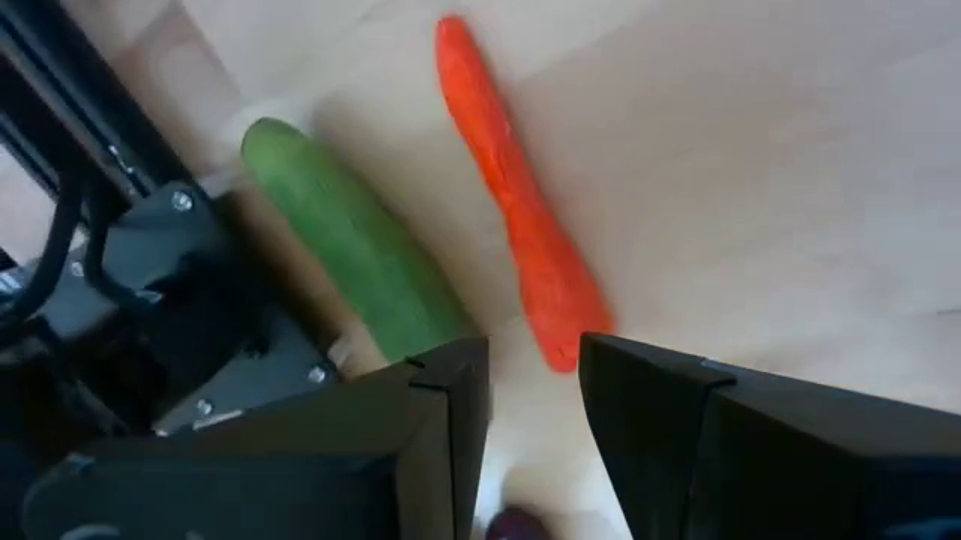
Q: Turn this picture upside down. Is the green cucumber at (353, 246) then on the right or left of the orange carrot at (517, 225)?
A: right
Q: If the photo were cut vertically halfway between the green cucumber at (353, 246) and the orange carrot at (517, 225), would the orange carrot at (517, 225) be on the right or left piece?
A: right
